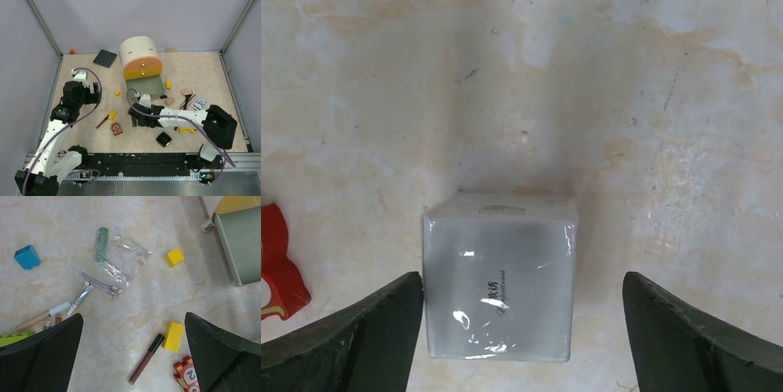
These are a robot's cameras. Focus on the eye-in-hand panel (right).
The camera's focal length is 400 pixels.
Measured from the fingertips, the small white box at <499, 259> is 1.7cm away.
